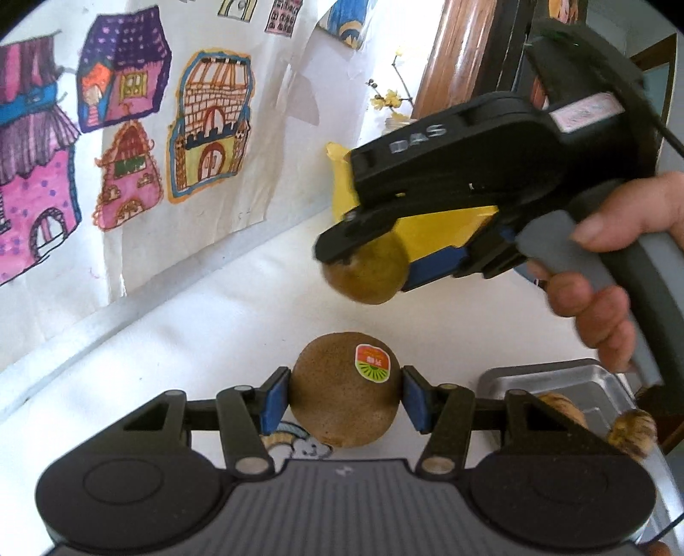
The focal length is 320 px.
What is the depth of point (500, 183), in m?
0.124
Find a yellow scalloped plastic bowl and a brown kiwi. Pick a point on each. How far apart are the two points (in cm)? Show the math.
Yellow scalloped plastic bowl: at (423, 234), depth ≈ 30.1 cm
Brown kiwi: at (345, 410), depth ≈ 12.0 cm
Offset in the image plane ≈ 13.1 cm
Depth offset = 30.1 - 12.0 = 18.1 cm
Total distance = √(offset in the image plane² + depth offset²) = √(13.1² + 18.1²) = 22.3 cm
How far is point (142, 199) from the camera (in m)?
0.149
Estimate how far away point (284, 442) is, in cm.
15.6
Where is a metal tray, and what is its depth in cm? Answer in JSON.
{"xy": [592, 388], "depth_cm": 23.8}
